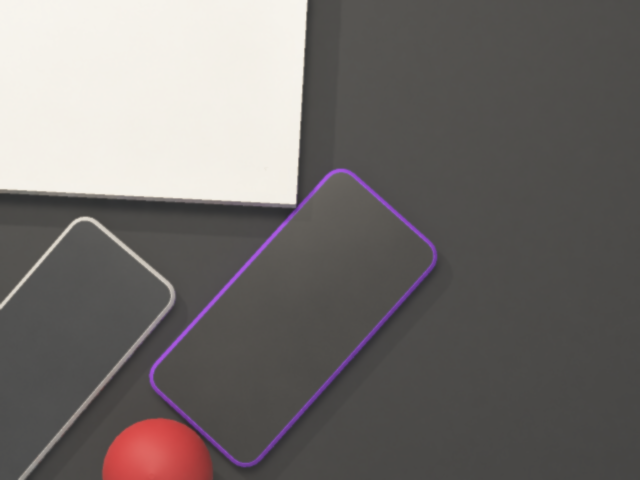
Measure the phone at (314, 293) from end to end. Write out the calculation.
Real size: about 15.8 cm
Edge pixels: (194, 426), (392, 208)
Size in the image = sqrt((392 - 194)^2 + (426 - 208)^2) = 294 px
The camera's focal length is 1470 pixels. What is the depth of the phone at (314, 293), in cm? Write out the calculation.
Depth = focal length * real size / size in the image = 1470 * 15.8 / 294 = 79.0 cm
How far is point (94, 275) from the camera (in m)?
0.791
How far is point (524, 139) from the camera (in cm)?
80.6
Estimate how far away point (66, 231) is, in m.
0.794
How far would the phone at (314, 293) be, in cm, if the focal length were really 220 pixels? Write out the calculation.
Depth = focal length * real size / size in the image = 220 * 15.8 / 294 = 11.8 cm
